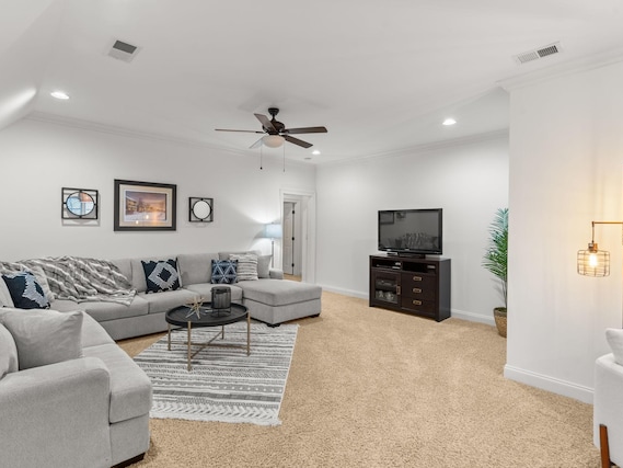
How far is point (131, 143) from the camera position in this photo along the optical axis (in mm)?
4937

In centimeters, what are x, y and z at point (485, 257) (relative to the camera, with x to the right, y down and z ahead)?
(237, 31, 494)

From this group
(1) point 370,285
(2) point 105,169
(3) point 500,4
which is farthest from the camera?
(1) point 370,285

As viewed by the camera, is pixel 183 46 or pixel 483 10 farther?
pixel 183 46

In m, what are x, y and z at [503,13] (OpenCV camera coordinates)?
(1.15, -1.32, 2.17)

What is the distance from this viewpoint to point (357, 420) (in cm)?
241

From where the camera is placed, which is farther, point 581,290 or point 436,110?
point 436,110

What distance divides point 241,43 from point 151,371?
9.12 feet

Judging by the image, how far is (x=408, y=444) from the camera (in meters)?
2.16

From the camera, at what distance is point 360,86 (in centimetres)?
330

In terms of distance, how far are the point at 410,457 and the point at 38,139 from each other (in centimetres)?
498

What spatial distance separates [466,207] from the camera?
519 cm

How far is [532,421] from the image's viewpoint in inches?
96.5

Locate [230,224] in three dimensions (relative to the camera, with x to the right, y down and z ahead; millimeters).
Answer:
(-1372, -167, 6028)

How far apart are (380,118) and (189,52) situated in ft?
7.79

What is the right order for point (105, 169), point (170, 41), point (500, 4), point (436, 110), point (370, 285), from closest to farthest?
point (500, 4), point (170, 41), point (436, 110), point (105, 169), point (370, 285)

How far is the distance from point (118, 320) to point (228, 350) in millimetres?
1283

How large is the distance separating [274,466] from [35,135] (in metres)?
4.50

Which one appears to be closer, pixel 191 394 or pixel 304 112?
pixel 191 394

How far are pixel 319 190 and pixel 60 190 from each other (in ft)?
14.4

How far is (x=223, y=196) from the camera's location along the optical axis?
19.5ft

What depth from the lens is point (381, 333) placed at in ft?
14.4

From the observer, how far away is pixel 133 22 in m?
2.28
